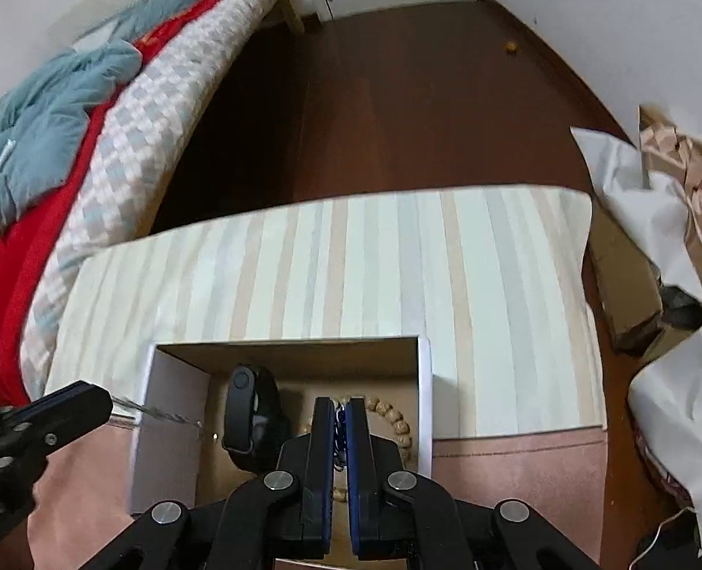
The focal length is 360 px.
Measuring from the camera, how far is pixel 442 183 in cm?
86.2

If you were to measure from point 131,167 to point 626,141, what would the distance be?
3.801ft

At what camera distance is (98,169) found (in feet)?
1.554

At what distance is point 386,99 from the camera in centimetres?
109.6

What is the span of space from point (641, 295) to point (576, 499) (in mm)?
450

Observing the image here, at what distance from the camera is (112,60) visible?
1.893 ft

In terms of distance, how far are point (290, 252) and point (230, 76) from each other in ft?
5.595

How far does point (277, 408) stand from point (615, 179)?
0.675 metres

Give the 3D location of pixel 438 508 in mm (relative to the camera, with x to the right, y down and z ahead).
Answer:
(19, 46, 63)

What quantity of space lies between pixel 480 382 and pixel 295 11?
2091 mm

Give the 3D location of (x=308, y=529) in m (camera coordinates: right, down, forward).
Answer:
(-0.008, 0.049, 0.060)

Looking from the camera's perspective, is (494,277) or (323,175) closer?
(494,277)

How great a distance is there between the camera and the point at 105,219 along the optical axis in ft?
1.415

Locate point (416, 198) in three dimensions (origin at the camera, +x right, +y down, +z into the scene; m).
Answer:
(0.055, -0.074, 0.300)

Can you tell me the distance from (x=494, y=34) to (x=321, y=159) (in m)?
1.079

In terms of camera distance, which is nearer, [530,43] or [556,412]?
[556,412]

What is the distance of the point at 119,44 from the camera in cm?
61.3

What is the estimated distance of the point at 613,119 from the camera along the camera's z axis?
76.1 cm

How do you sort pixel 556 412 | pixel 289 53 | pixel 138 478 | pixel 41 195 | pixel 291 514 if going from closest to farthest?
pixel 291 514 → pixel 138 478 → pixel 556 412 → pixel 41 195 → pixel 289 53

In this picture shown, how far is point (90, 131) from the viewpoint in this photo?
0.512 meters

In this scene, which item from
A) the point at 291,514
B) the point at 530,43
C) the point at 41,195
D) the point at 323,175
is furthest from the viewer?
the point at 530,43

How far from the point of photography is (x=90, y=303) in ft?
1.152

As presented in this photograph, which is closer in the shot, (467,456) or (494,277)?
(467,456)
